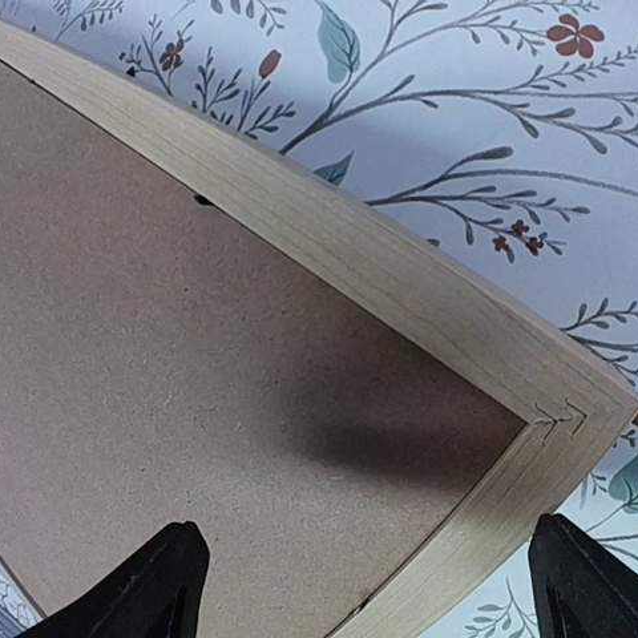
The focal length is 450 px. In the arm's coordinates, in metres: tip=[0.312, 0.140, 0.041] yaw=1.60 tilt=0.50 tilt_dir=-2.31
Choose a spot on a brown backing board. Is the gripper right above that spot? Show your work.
Brown backing board: pixel (141, 371)
Going straight down, the gripper lands at: (397, 500)
Offset right in the picture ≈ -0.090 m
Offset up in the picture ≈ 0.030 m
Picture right, in the arm's axes = (cos(yaw), sin(yaw)) = (cos(1.60), sin(1.60)) = (-0.029, 1.000)
Picture up, in the arm's axes = (-sin(yaw), cos(yaw)) = (-1.000, -0.029)
Move = offset right × picture right + offset up × picture up = -0.090 × (-0.029, 1.000) + 0.030 × (-1.000, -0.029) = (-0.027, -0.091) m
New position = tip + move = (0.312, 0.140) + (-0.027, -0.091) = (0.285, 0.049) m
Length of the move = √((-0.027)² + (-0.091)²) = 0.095 m
Lined up (within 0.02 m)? 0.095 ≥ 0.02, so no
